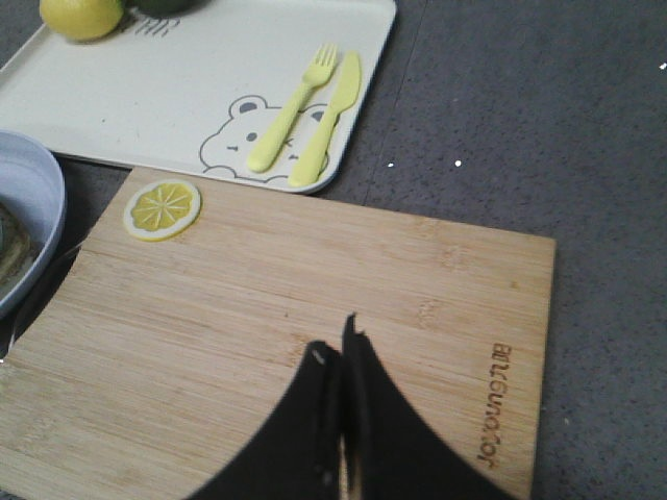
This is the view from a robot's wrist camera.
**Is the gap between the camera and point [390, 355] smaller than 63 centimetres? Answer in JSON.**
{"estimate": true}

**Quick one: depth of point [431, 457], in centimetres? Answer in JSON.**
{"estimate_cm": 7.0}

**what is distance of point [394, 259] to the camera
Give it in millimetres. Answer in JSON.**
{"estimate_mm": 349}

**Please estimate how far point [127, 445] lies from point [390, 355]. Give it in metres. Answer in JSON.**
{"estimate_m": 0.161}

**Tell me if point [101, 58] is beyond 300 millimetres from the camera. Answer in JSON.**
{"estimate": true}

